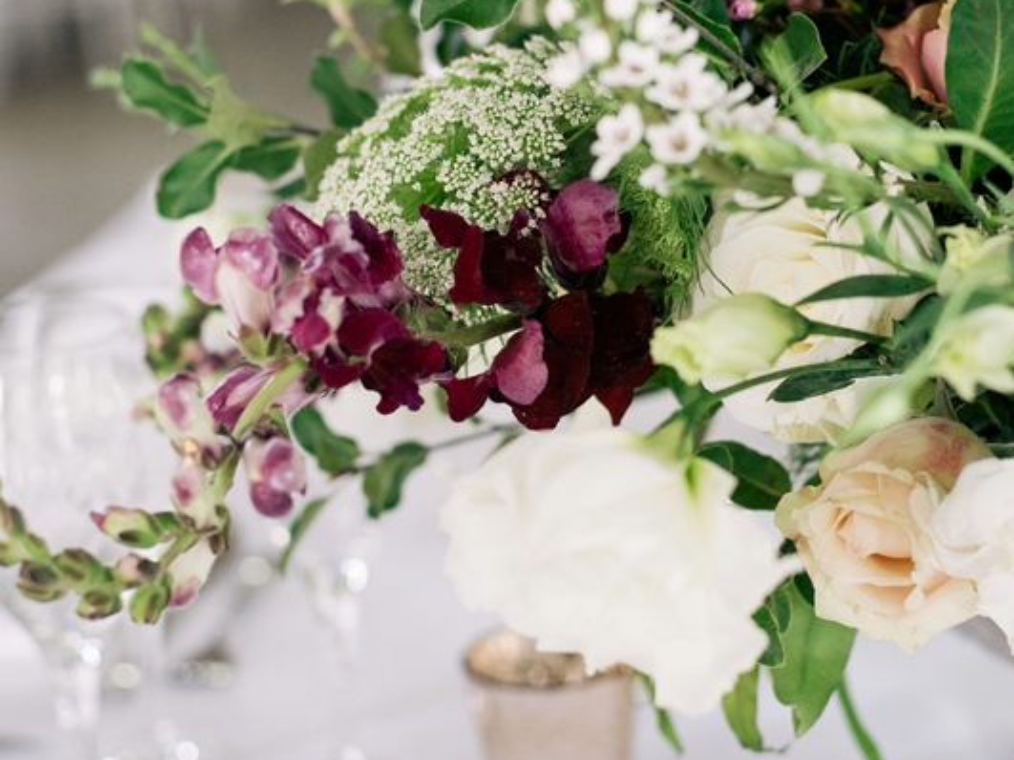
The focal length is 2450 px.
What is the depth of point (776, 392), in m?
0.63
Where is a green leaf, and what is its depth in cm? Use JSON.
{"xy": [1005, 50], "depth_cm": 62.3}
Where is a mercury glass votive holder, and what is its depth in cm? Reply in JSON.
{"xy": [552, 739], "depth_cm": 82.6}
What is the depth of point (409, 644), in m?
0.99
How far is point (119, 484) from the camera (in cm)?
79.2
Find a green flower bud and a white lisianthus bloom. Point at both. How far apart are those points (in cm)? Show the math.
Green flower bud: at (730, 338), depth ~ 55.8 cm
White lisianthus bloom: at (617, 556), depth ~ 56.8 cm
Difference in the image plane ~ 5.7 cm
Depth difference = 56.8 - 55.8 = 1.0 cm
Total distance = sqrt(difference in the image plane**2 + depth difference**2) = sqrt(5.7**2 + 1.0**2) = 5.8 cm
